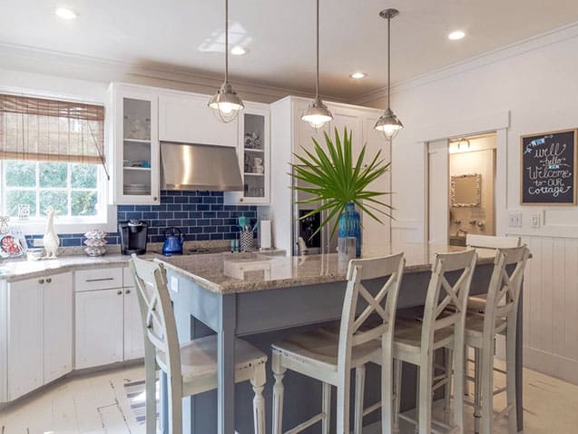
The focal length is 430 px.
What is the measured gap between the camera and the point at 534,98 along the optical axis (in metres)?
3.45

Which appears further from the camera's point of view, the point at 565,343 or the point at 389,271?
the point at 565,343

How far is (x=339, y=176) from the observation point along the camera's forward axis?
7.06ft

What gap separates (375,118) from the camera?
4.73 metres

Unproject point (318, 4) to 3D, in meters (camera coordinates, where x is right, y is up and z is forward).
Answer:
(0.20, 1.41, 2.88)

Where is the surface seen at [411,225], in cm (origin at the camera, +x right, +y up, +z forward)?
(130, -9, 459)

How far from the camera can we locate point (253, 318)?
169 cm

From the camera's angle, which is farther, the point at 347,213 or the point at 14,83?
the point at 14,83

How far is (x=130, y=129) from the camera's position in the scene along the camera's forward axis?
3953 millimetres

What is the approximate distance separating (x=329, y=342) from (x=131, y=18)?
2.64 m

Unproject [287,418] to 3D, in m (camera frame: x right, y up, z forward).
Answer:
(-0.01, -1.06, 2.29)

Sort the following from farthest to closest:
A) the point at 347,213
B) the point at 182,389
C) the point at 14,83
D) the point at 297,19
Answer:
the point at 14,83, the point at 297,19, the point at 347,213, the point at 182,389

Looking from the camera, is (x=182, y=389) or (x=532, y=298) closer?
(x=182, y=389)

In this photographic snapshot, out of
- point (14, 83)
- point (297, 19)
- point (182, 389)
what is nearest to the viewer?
point (182, 389)

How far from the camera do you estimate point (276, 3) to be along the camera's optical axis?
113 inches

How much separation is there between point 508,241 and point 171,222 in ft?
10.0

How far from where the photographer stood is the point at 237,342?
6.26 feet

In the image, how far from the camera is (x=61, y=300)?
330cm

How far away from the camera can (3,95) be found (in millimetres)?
3677

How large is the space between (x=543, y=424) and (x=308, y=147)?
9.69 feet

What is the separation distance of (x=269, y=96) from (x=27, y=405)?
3586mm

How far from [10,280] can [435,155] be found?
12.4ft

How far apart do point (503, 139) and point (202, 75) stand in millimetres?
2919
